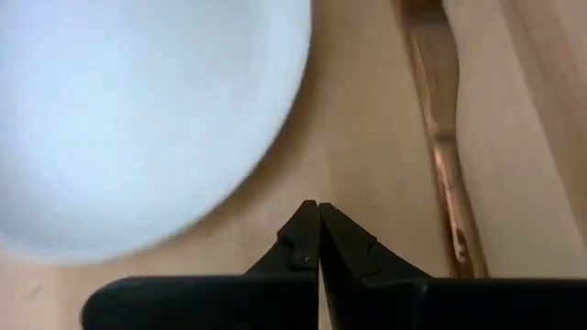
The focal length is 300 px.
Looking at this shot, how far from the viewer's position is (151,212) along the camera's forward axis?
123 millimetres

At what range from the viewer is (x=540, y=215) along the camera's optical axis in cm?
12.0

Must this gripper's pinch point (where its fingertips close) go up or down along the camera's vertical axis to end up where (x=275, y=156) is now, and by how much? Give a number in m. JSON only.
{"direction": "up", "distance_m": 0.024}

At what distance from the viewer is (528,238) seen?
0.120 metres

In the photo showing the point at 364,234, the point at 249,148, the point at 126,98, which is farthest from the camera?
the point at 126,98

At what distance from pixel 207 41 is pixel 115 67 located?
4.9cm

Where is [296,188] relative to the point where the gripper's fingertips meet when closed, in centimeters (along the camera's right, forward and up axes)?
(-1.0, 2.4, 1.0)

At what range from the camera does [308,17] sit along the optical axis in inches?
4.68

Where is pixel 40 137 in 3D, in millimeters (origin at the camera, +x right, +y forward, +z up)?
(-126, 145, 15)

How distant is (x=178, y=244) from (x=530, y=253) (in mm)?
150

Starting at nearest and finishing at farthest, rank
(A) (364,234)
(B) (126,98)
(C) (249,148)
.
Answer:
(A) (364,234)
(C) (249,148)
(B) (126,98)

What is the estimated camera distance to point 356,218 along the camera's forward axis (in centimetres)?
12.9

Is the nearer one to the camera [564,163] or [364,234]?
[364,234]

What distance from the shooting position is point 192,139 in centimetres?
13.5

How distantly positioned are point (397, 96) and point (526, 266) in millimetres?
87

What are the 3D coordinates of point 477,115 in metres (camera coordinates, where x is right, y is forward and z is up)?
(0.079, 0.129, 0.023)

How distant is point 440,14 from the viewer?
5.40 inches

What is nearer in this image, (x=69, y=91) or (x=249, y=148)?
(x=249, y=148)

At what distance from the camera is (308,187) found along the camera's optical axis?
0.133m

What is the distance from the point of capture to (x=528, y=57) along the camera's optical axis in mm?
130

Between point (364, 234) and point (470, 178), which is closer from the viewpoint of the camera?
point (364, 234)

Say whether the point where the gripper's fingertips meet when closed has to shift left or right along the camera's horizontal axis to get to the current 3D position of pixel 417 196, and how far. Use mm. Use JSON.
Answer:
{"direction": "right", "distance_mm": 42}

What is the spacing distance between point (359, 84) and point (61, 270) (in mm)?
167

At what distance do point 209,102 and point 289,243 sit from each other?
0.090 metres

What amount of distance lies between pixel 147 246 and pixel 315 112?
8.9 centimetres

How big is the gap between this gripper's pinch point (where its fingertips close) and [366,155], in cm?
3.9

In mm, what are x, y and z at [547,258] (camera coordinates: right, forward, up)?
(101, 118, -37)
